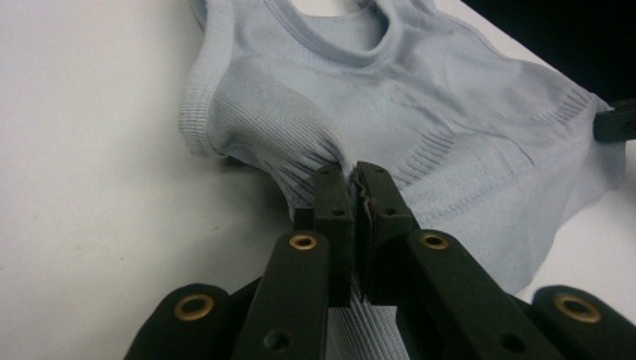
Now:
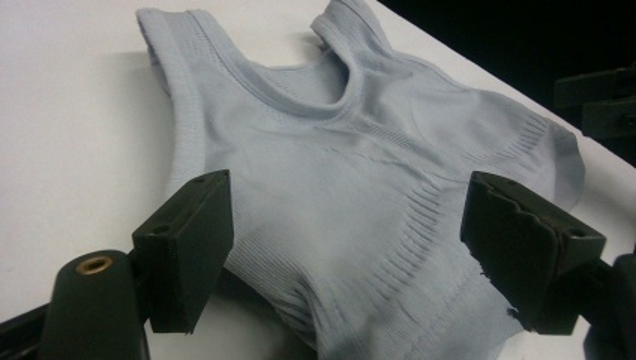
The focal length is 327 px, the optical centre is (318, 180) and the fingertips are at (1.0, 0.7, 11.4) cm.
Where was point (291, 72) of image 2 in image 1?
[327, 21]
